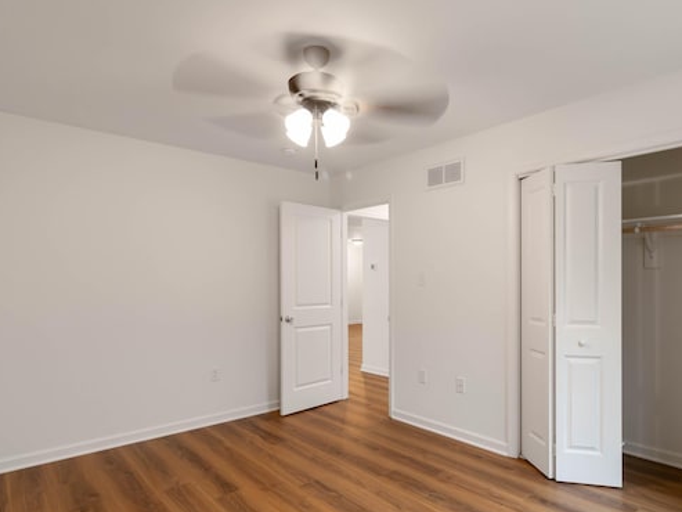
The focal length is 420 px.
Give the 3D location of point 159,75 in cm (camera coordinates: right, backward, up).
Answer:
(-107, -259, 107)

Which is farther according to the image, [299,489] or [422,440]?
[422,440]

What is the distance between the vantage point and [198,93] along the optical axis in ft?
9.28

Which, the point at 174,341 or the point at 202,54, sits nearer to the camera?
the point at 202,54

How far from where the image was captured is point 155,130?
355 cm

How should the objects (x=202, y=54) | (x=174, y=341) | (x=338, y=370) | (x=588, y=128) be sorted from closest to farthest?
(x=202, y=54) → (x=588, y=128) → (x=174, y=341) → (x=338, y=370)

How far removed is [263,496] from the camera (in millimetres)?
2646

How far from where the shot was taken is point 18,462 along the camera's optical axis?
3143 millimetres

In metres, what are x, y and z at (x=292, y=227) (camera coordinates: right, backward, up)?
(-0.50, -4.44, 0.29)

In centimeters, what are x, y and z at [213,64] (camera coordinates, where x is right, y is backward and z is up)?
(-70, -242, 107)

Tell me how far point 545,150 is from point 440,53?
4.11 ft

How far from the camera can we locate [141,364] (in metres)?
3.73

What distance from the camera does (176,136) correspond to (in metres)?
3.69

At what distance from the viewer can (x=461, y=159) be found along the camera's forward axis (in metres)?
3.55

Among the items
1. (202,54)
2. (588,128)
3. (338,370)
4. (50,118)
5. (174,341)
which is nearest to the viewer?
(202,54)

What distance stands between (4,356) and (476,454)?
11.7 feet

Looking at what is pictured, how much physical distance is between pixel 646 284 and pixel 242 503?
3284mm

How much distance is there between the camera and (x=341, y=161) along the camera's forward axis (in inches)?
172

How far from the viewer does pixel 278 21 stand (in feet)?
6.59

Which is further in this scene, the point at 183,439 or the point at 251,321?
the point at 251,321

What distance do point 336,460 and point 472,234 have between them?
209 centimetres

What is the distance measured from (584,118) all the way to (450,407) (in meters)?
2.50

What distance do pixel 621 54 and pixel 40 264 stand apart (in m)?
4.10
